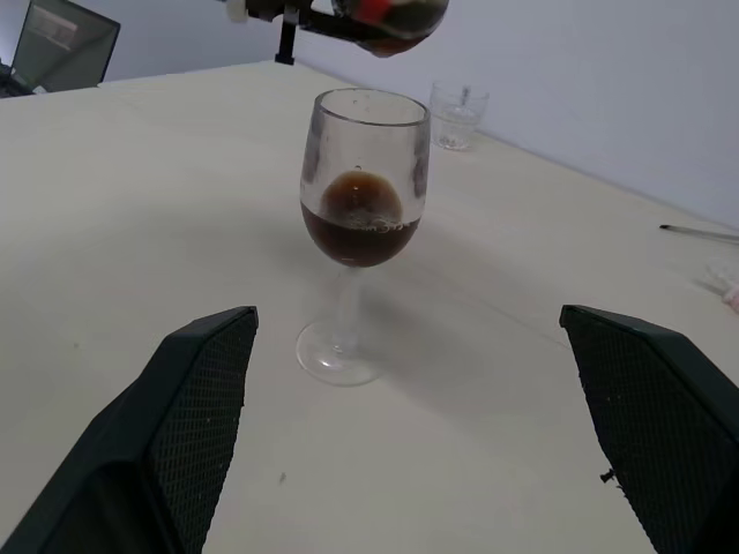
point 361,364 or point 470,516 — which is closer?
point 470,516

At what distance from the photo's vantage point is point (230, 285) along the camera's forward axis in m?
0.36

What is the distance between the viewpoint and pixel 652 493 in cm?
7.2

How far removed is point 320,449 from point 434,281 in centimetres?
19.3

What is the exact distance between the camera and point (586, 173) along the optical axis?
25.84 inches

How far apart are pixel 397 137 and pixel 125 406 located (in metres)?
0.19

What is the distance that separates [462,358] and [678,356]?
10.27 inches

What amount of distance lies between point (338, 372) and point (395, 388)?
3.9cm

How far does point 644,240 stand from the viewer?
515 millimetres

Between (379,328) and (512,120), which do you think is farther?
(512,120)

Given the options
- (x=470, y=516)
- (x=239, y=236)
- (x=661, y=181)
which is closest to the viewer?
(x=470, y=516)

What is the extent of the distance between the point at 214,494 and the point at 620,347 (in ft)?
0.25

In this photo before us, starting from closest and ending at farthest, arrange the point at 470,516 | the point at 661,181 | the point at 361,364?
the point at 470,516 < the point at 361,364 < the point at 661,181

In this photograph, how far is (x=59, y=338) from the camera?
11.55 inches

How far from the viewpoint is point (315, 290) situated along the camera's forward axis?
1.207ft

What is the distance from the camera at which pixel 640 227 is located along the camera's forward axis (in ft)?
1.78

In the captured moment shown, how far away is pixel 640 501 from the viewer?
7.5 centimetres

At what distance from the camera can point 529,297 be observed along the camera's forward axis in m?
0.40

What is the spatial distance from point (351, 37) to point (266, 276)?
0.625 ft

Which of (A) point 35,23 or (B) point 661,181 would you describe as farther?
(A) point 35,23

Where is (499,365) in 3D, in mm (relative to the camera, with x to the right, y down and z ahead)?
(99, 63, 327)

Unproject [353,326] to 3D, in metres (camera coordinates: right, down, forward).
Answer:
(-0.006, 0.032, 0.306)

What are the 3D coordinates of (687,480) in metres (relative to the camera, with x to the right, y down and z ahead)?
(0.047, 0.029, 0.065)
